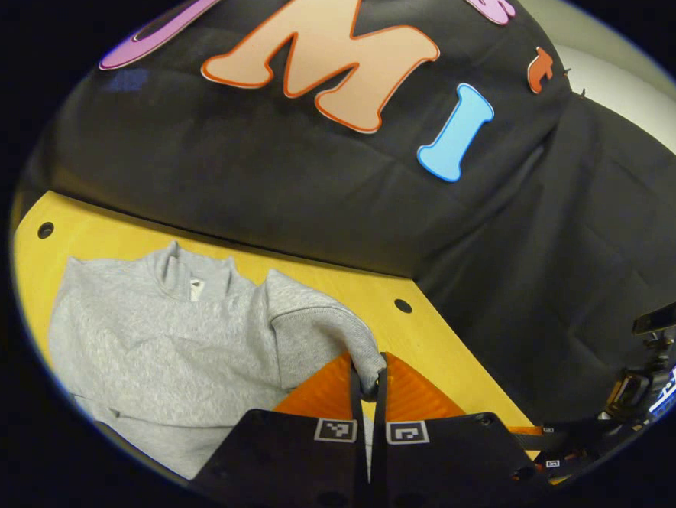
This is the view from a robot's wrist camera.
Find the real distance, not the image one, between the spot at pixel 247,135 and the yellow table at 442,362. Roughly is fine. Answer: 23 inches.
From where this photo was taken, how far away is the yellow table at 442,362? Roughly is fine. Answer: 17 inches.
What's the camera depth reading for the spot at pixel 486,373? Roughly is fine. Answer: 17 inches.
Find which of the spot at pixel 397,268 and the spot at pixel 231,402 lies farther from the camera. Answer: The spot at pixel 397,268.
